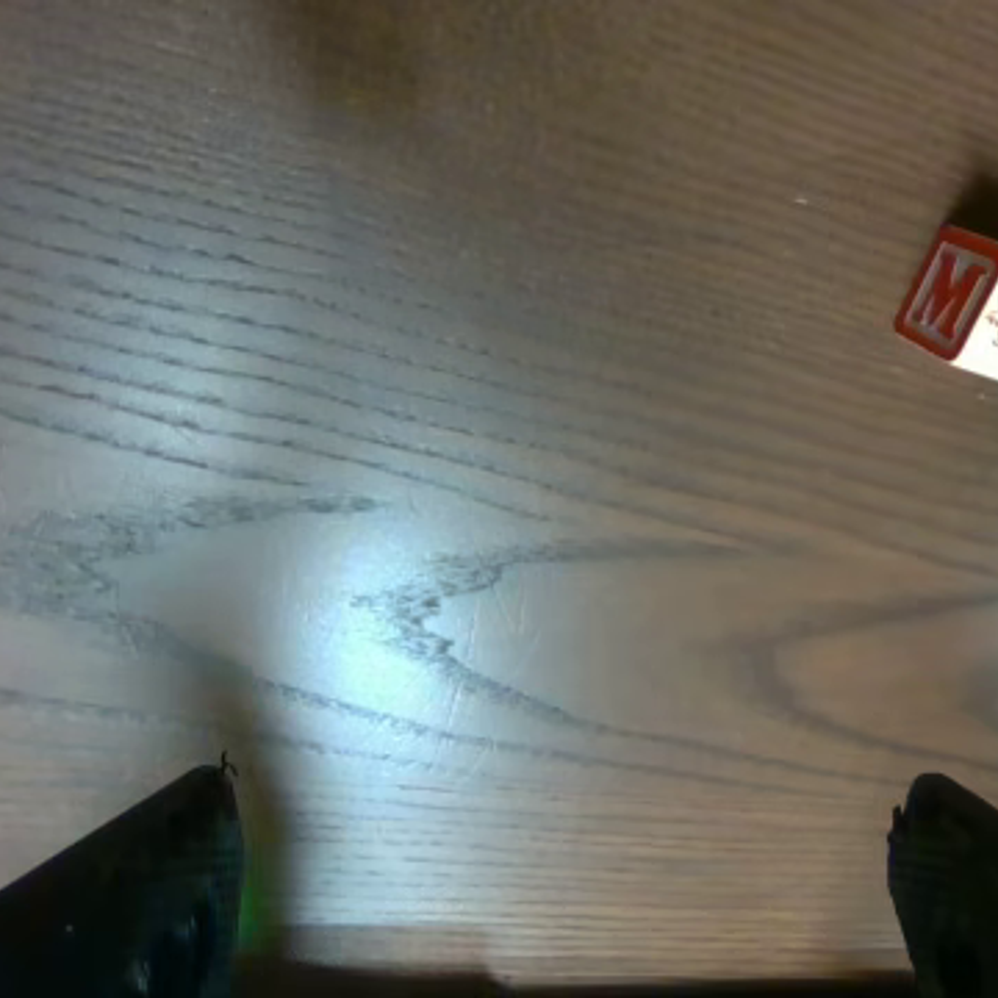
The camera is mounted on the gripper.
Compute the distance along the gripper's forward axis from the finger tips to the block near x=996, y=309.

14.1 centimeters.

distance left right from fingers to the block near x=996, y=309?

Right: 10.2 centimeters.

